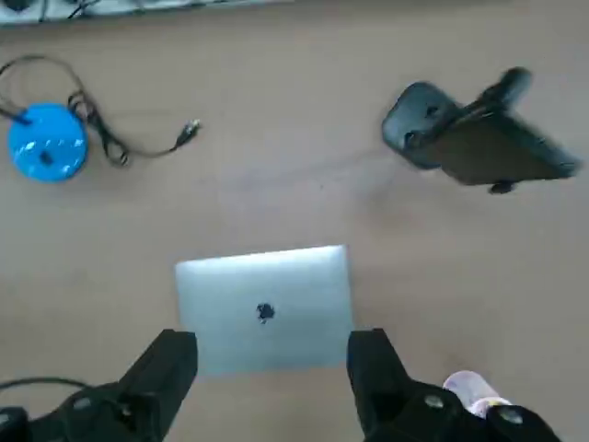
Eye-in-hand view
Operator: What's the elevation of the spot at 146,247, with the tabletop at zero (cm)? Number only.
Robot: 0.0
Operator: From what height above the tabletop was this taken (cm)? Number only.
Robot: 62.8
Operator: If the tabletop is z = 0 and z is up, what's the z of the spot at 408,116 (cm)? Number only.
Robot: 1.6
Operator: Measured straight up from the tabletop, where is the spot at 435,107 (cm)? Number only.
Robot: 2.0
